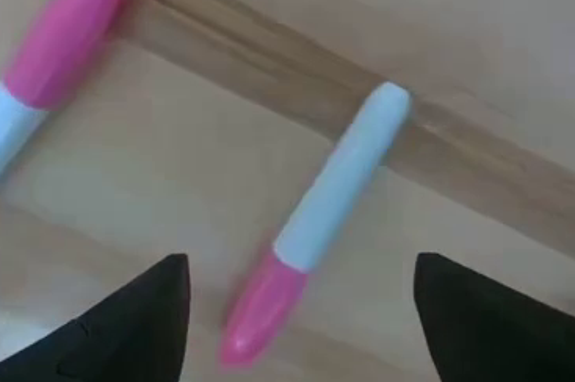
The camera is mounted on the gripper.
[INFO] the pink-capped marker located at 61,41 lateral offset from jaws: left: 5.1 centimetres
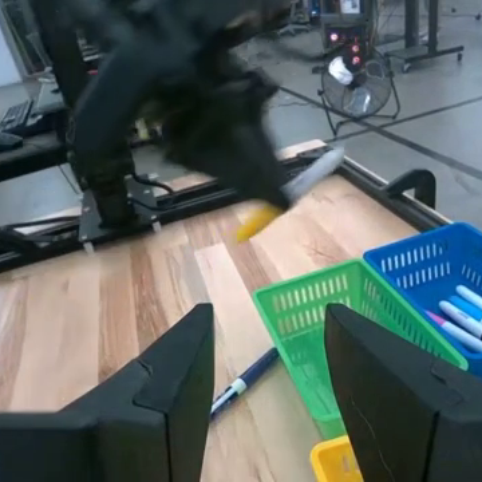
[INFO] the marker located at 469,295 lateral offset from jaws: right: 21.6 centimetres
